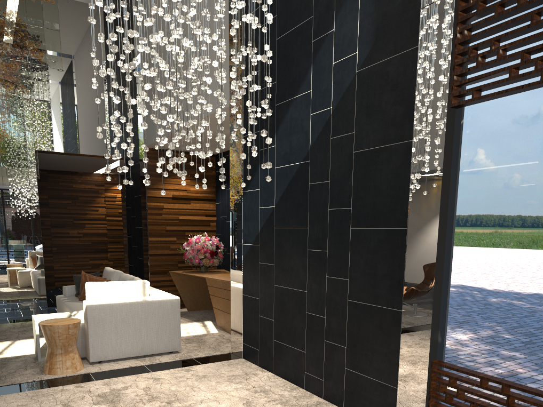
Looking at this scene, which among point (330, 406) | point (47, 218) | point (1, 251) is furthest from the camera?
point (47, 218)

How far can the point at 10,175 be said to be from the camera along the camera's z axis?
7469 mm

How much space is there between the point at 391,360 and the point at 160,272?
5740 millimetres

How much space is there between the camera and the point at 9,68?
7621mm

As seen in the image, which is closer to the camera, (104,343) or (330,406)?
(330,406)

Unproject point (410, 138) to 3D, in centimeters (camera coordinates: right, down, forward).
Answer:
(90, -40, 315)

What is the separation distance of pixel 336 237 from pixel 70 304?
166 inches

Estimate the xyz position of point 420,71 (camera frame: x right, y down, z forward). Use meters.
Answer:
(0.93, -0.80, 3.14)

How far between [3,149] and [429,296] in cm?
699

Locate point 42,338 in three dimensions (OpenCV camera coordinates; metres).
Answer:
(-3.03, 1.75, 5.85)

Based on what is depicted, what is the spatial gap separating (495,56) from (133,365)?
13.6ft

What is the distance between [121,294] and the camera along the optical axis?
16.8ft

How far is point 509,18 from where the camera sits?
2653mm

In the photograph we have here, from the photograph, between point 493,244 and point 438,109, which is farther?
point 438,109

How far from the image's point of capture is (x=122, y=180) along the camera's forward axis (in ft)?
31.1

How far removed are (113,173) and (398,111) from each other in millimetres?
9883

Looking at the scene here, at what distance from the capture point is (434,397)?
8.68ft

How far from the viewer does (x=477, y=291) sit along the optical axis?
2609 millimetres

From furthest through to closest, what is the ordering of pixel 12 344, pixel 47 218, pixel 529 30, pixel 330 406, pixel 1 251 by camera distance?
1. pixel 47 218
2. pixel 1 251
3. pixel 12 344
4. pixel 330 406
5. pixel 529 30

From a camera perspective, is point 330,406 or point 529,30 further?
point 330,406

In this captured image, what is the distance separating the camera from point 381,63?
11.3 ft

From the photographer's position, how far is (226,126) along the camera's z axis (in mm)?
6508

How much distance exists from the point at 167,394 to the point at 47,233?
861 cm
